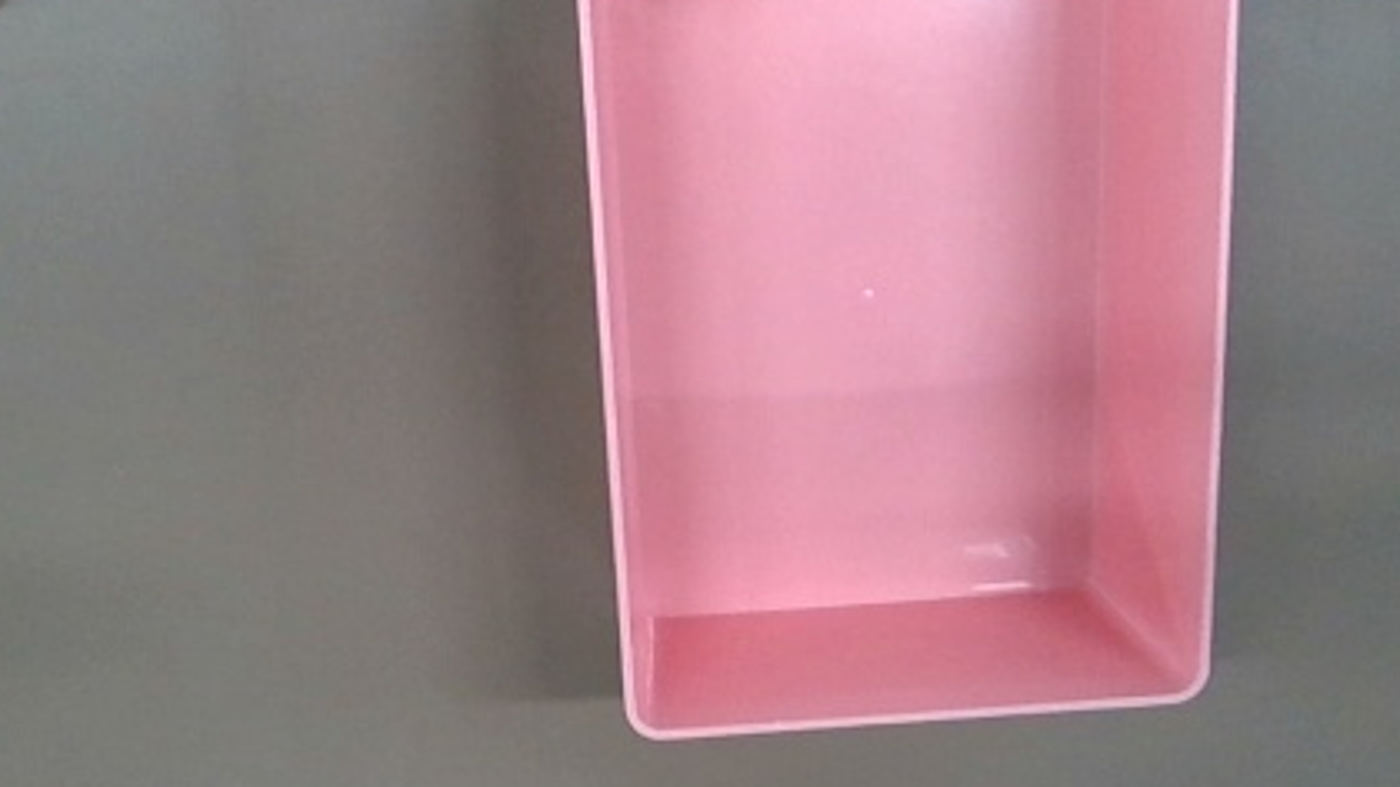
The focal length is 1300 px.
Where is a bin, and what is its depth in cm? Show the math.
Position in the image: (915, 311)
Edges: (601, 333), (1229, 292)
Apparent span = sqrt((1229 - 601)^2 + (333 - 292)^2) = 629 px
Actual span: about 25.8 cm
Depth = focal length * actual span / apparent span = 1300 * 25.8 / 629 = 53.3 cm
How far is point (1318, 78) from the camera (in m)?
0.567
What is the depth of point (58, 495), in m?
0.604
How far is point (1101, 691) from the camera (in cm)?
53.1
